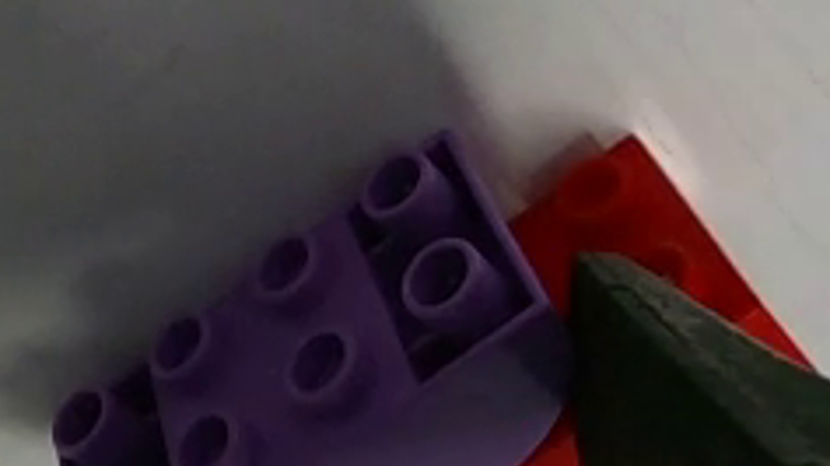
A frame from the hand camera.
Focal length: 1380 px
Is the purple rounded brick located at (453, 289) less likely than the joined purple brick located at (376, 376) to fit entirely within the robot hand?
Answer:
no
If a slot were cut just big enough for the purple rounded brick located at (453, 289) to pass through lying flat, could the joined purple brick located at (376, 376) also pass through it?
Answer:
no
Which side of the red lego located at (614, 201), left or right from the camera's view, is nearer to the purple rounded brick located at (453, 289) for a hand to reach in?
Answer:
left
